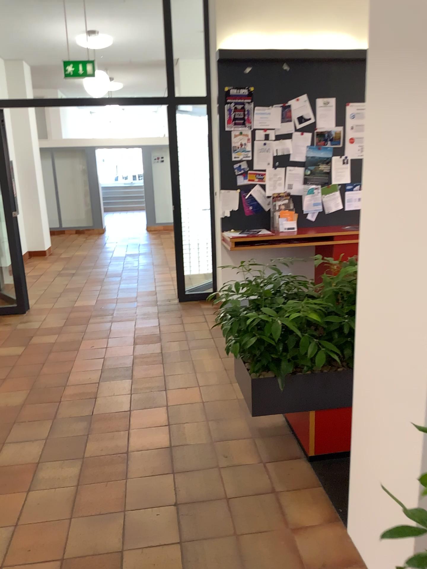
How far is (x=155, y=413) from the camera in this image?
317 cm

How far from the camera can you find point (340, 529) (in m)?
2.12

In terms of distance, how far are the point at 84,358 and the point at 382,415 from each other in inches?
118

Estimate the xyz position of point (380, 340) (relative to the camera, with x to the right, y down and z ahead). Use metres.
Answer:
(0.59, 0.22, 1.67)

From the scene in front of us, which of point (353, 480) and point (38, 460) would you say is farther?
point (38, 460)

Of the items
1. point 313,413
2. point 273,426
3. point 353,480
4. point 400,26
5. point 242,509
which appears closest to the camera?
point 400,26

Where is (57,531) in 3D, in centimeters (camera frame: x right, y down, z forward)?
(-71, 116, 216)

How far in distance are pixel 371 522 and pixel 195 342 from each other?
8.97 feet

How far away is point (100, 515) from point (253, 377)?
99 centimetres

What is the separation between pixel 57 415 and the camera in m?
3.17

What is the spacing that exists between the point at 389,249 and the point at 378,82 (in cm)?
55

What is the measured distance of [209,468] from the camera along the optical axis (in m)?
2.57

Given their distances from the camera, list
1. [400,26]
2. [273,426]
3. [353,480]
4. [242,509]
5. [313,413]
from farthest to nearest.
[273,426] → [313,413] → [242,509] → [353,480] → [400,26]

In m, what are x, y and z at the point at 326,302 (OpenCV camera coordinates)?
(0.60, 0.13, 2.47)

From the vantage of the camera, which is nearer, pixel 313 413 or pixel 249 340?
pixel 249 340

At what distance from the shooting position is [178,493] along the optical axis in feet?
7.81

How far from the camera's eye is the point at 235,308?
2.52 m

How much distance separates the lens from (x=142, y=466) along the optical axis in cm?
261

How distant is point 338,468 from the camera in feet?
8.20

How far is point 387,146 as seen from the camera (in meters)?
1.52

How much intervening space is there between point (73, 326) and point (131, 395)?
173cm

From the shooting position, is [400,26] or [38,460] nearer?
[400,26]

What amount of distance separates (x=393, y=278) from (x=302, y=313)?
83cm
